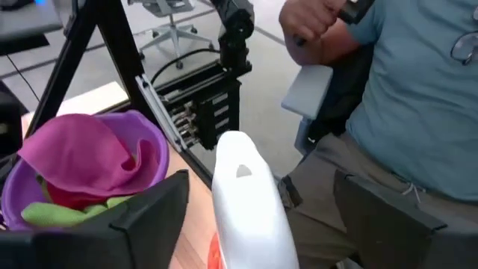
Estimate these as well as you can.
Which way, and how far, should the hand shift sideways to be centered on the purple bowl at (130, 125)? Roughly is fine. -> 15cm to the left, approximately.
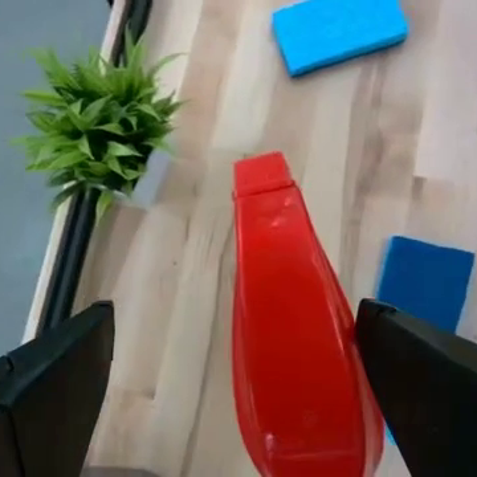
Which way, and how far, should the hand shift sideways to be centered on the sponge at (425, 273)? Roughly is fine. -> 16cm to the right, approximately.
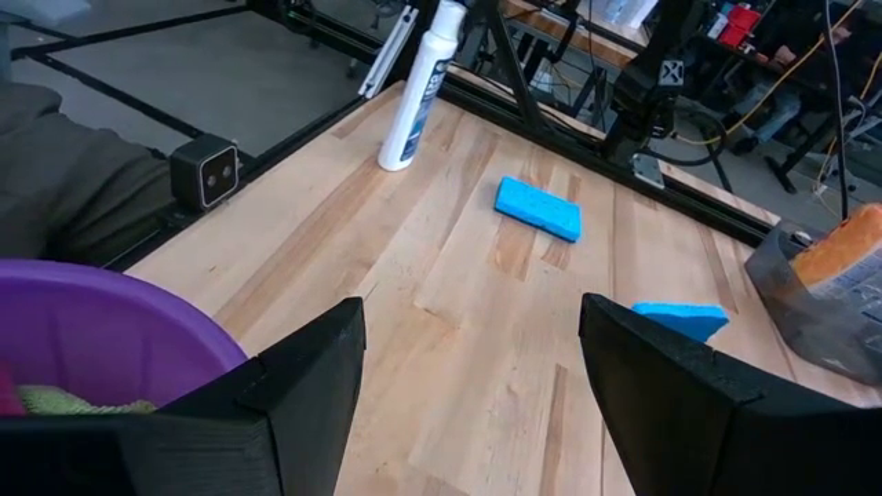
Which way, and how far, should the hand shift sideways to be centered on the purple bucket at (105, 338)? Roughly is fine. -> 13cm to the left, approximately.
